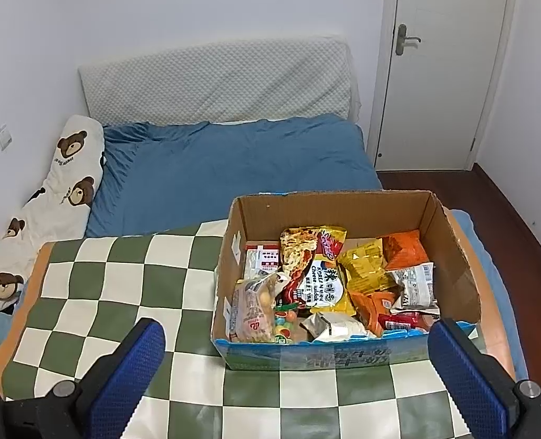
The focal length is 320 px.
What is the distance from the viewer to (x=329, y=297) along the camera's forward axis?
474mm

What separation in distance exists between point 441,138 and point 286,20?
1334 millimetres

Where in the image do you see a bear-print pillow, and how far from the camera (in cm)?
(50, 205), 113.5 cm

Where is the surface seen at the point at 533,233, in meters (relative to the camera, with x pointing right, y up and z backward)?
(1.663, -0.079, -1.539)

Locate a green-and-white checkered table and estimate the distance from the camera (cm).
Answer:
(250,436), 35.6 cm

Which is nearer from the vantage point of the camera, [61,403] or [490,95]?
[61,403]

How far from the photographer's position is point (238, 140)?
1570mm

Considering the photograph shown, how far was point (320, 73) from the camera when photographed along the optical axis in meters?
1.623

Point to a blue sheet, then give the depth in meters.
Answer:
(235, 173), 1.369 meters

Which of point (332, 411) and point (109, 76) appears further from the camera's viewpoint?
point (109, 76)

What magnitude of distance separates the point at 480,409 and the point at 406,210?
1.635ft

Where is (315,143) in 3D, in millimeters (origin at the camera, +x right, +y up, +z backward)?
(214, 368, -1514)

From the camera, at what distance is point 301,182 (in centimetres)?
130.0

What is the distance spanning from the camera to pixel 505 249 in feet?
5.114

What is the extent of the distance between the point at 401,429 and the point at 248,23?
179.0 cm

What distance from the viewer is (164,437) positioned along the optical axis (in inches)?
13.85

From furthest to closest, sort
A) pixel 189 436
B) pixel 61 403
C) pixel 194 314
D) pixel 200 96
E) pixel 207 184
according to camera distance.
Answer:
pixel 200 96 → pixel 207 184 → pixel 194 314 → pixel 189 436 → pixel 61 403

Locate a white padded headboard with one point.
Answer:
[218,85]

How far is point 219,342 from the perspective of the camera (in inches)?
13.79

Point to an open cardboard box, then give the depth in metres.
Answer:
(455, 247), 0.422 metres

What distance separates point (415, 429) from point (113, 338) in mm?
466

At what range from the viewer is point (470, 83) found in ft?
5.557

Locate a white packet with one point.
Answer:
[415,285]
